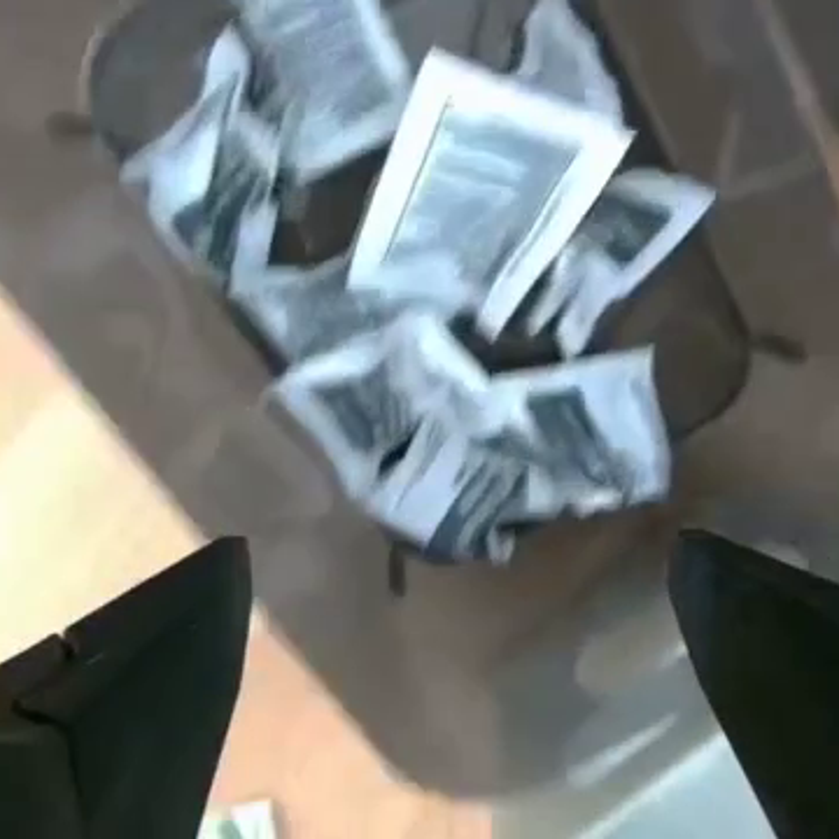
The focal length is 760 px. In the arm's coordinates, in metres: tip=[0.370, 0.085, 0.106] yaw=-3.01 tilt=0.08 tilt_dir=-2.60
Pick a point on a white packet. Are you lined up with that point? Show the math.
White packet: pixel (506, 154)
Spot straight below the gripper: (399, 389)
Gap right in the image: about 0.025 m
Gap up in the image: about 0.058 m
Image right, in the arm's axes = (cos(yaw), sin(yaw)) = (cos(-3.01), sin(-3.01)) = (-0.991, -0.131)
Image up, in the arm's axes = (-sin(yaw), cos(yaw)) = (0.131, -0.991)
Move = gap right * image right + gap up * image up = 0.025 * (-0.991, -0.131) + 0.058 * (0.131, -0.991) = (-0.017, -0.061) m
Goal = tip + move = (0.370, 0.085) + (-0.017, -0.061) = (0.353, 0.024) m
Distance to move = sqrt((-0.017)^2 + (-0.061)^2) = 0.063 m
Lined up (within 0.02 m)? 0.063 >= 0.02, so no
